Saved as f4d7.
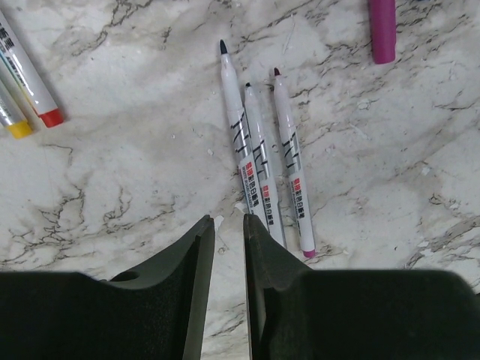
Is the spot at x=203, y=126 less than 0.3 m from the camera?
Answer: Yes
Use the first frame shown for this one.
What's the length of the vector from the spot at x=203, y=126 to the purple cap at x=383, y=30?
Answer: Somewhere around 0.110 m.
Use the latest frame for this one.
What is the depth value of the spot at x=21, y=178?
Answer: Somewhere near 0.170 m.
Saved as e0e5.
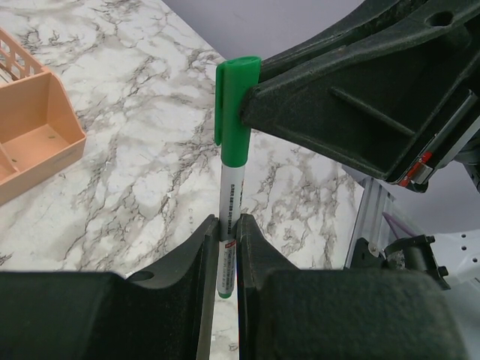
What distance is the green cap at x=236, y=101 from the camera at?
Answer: About 0.103 m from the camera.
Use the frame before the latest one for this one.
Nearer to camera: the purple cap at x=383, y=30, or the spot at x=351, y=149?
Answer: The purple cap at x=383, y=30 is in front.
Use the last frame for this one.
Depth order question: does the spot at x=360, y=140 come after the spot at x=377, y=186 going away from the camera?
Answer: No
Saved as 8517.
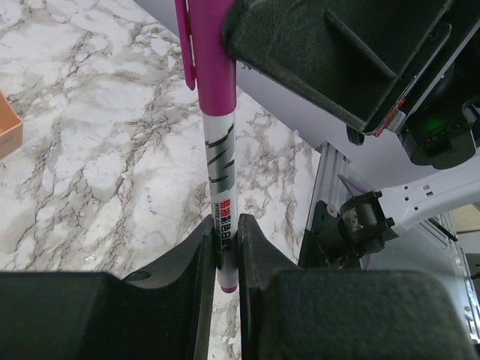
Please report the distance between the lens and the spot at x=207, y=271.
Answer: Around 0.097 m.
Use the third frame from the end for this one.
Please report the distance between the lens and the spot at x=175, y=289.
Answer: I'd estimate 0.064 m.
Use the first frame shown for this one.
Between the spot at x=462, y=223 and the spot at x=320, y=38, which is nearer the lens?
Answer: The spot at x=320, y=38 is closest.
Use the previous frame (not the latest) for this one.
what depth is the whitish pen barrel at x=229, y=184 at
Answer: 0.125 m.
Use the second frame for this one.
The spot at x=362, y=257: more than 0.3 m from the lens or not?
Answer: Yes
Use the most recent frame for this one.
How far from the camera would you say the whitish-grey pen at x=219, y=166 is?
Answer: Somewhere near 0.101 m.
